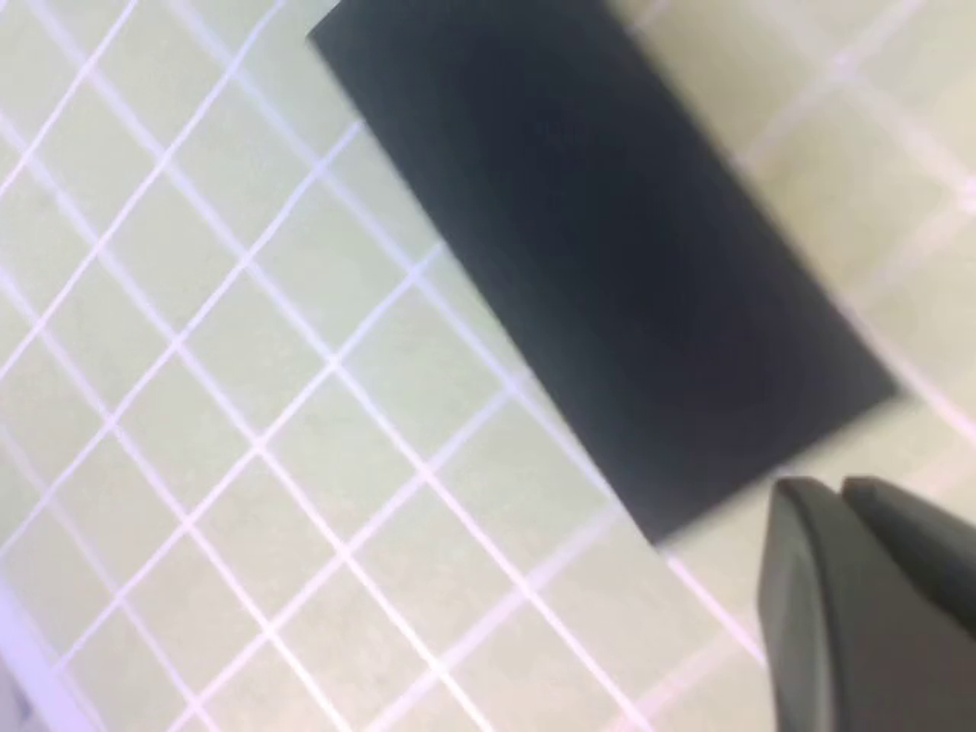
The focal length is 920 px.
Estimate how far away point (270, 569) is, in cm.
31.2
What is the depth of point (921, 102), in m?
0.233
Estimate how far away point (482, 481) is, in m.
0.283
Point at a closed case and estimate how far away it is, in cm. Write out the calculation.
Position in the image: (610, 260)
Opposite edges: (480, 292), (707, 137)
Span in pixels = sqrt((707 - 480)^2 + (292 - 137)^2) = 275 px
Real span: about 6.7 cm
Depth = focal length * real span / span in pixels = 920 * 6.7 / 275 = 22.4 cm
